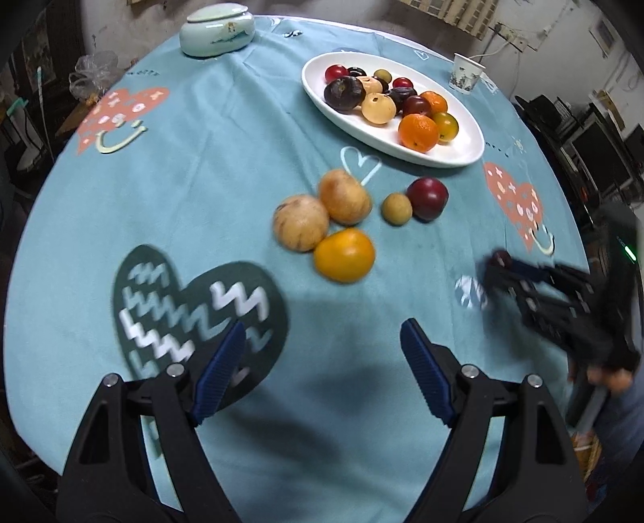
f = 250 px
The width across the small tan fruit at column 397, row 208 works out to 1.1 inches.
Measured from the camera, the closer of the white oval plate at column 467, row 145 and the teal tablecloth at column 201, row 181 is the teal tablecloth.
Of the red plum at column 427, row 197 and the paper cup at column 464, row 73, the one sitting further away is the paper cup.
In camera coordinates, the small tan fruit at column 397, row 208 has a depth of 7.8 inches.
